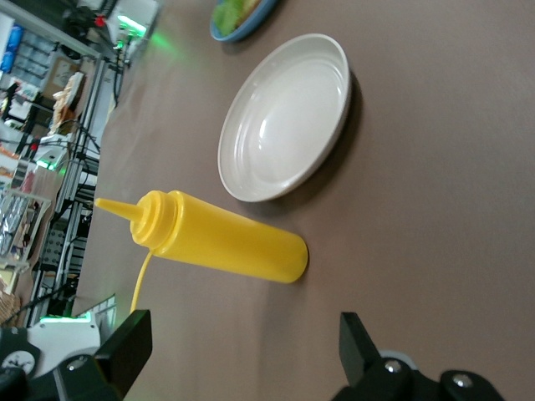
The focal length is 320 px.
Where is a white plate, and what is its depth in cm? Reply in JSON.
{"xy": [285, 119], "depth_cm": 37.6}
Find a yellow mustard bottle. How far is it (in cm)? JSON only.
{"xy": [180, 227], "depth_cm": 20.5}
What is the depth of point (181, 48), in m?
0.76
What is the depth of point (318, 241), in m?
0.29
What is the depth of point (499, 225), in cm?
19.6
